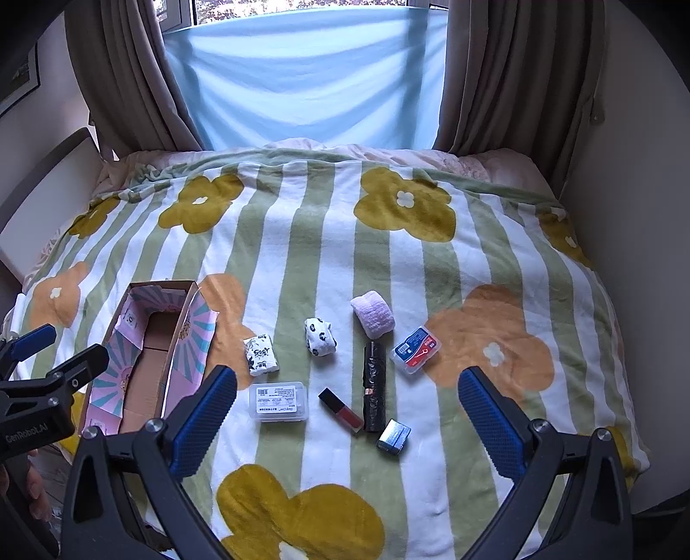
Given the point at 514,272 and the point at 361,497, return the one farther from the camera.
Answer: the point at 514,272
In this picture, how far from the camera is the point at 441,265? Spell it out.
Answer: twenty inches
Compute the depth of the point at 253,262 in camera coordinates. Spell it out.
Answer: twenty-one inches
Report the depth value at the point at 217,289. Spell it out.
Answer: nineteen inches
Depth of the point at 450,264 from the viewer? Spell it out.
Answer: twenty inches
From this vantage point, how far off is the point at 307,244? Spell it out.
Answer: twenty-two inches
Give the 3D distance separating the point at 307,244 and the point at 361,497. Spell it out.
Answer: nineteen inches
